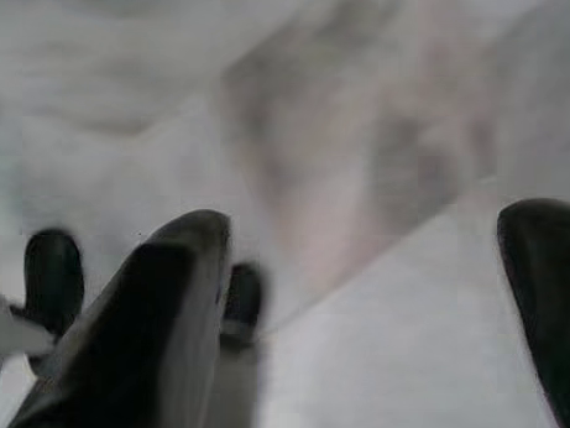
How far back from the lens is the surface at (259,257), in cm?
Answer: 63.7
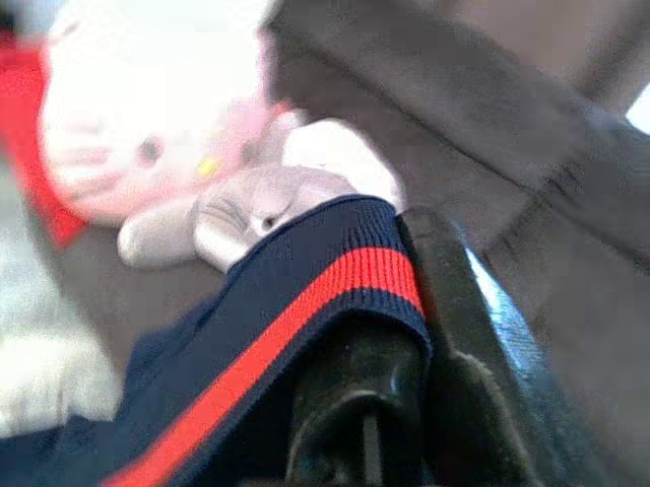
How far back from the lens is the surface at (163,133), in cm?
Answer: 66.4
